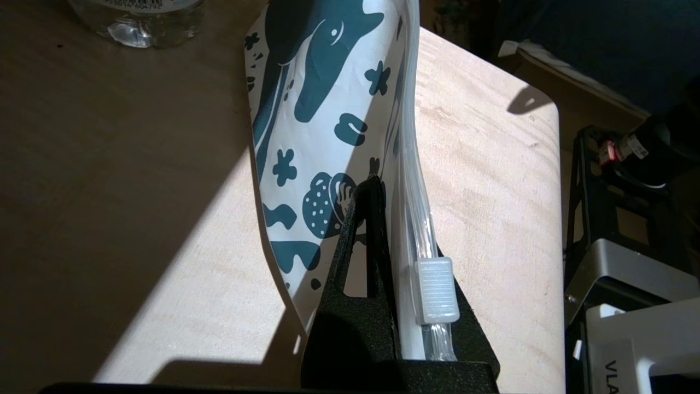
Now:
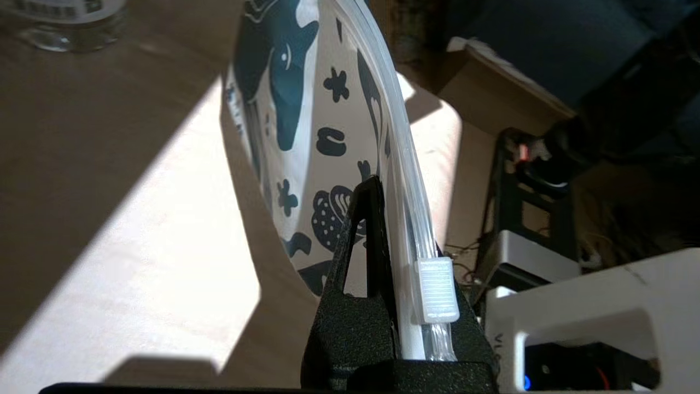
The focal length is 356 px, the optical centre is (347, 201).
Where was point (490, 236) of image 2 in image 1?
[580, 246]
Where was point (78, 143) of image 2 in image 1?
[162, 140]
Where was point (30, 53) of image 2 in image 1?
[113, 50]
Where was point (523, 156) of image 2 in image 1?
[610, 156]
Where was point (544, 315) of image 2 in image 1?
[678, 339]
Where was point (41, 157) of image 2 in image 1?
[126, 156]
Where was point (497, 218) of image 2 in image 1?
[587, 225]
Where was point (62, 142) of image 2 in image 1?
[145, 139]
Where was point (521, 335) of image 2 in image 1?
[645, 364]
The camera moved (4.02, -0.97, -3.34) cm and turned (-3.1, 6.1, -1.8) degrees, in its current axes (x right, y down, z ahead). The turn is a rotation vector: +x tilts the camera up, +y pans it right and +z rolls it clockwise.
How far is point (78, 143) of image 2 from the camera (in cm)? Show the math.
Same point in image 1: (162, 140)
Lens distortion: small
Corrected for the turn = (162, 140) rotated by (3.1, -6.1, 1.8) degrees = (111, 108)
Shift in y = 108 - 143 = -35 px
Pixels from centre = 108 - 201 = -93 px
Depth = (focal length · move down - pixels from centre · move ahead) / shift = (356 · (-0.97) - (-93) · (-3.34)) / (-35) = (-345.32 - 310.62) / (-35) = -655.94 / (-35) = 18.7 cm
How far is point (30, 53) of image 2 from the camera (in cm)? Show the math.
Same point in image 1: (113, 50)
Lens distortion: small
Corrected for the turn = (113, 50) rotated by (3.1, -6.1, 1.8) degrees = (53, 4)
Shift in y = 4 - 53 = -49 px
Pixels from centre = 4 - 201 = -197 px
Depth = (focal length · move down - pixels from centre · move ahead) / shift = (356 · (-0.97) - (-197) · (-3.34)) / (-49) = (-345.32 - 657.98) / (-49) = -1003.3 / (-49) = 20.5 cm
